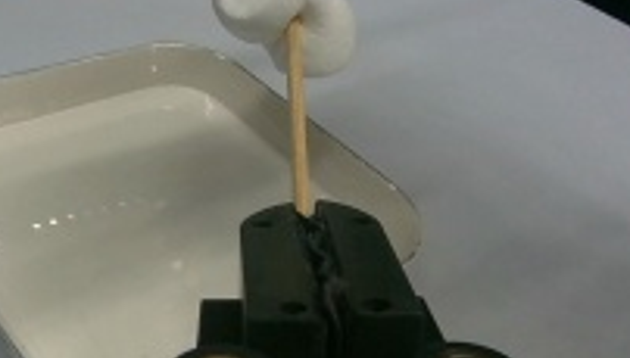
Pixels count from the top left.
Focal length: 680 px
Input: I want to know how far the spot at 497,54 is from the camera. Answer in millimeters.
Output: 418 mm.
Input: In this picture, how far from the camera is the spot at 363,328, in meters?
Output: 0.076 m.
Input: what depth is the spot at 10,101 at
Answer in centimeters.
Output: 25.5 cm.
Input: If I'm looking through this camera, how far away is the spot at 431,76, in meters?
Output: 0.378 m.
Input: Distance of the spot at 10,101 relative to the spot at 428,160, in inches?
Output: 7.1 in.
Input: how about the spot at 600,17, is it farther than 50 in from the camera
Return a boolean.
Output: False
